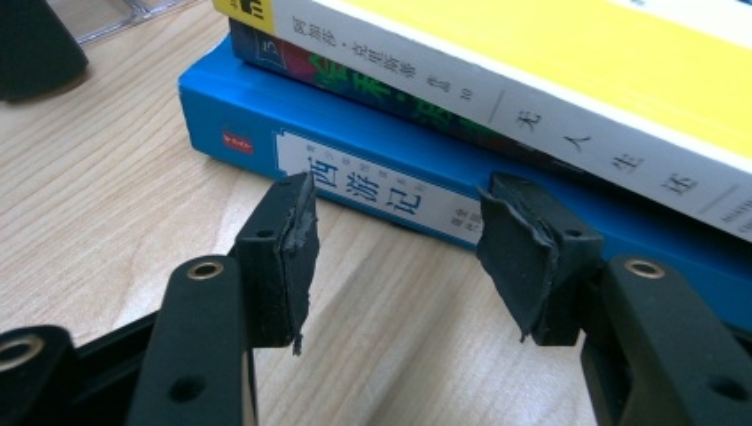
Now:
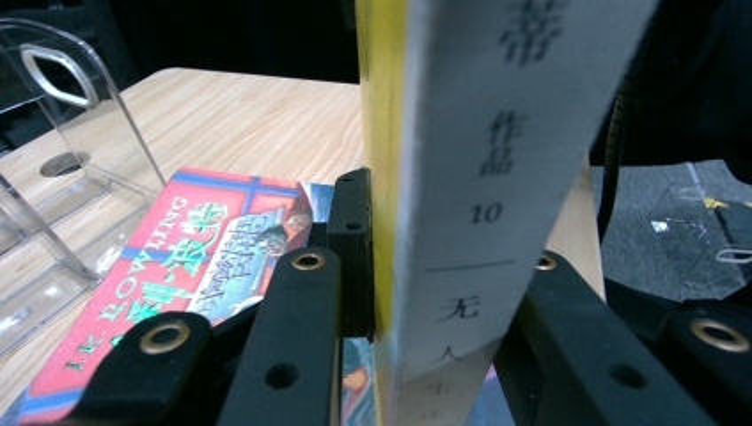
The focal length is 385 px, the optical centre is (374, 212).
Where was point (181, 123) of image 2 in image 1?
out of view
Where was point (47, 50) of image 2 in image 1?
out of view
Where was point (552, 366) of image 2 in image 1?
on the gripper
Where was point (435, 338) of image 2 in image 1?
moved
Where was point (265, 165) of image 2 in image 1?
out of view
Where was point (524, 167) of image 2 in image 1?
moved
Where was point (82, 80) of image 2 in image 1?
out of view
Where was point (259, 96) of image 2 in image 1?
out of view
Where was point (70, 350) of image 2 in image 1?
out of view
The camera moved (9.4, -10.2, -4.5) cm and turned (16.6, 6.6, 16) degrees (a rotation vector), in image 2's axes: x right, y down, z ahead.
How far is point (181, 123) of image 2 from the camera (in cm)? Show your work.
Same point in image 1: out of view, so can't triangulate
Depth by eye ≈ 45.6 cm
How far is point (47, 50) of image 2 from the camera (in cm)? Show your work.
Same point in image 1: out of view, so can't triangulate
Depth by eye ≈ 26.6 cm
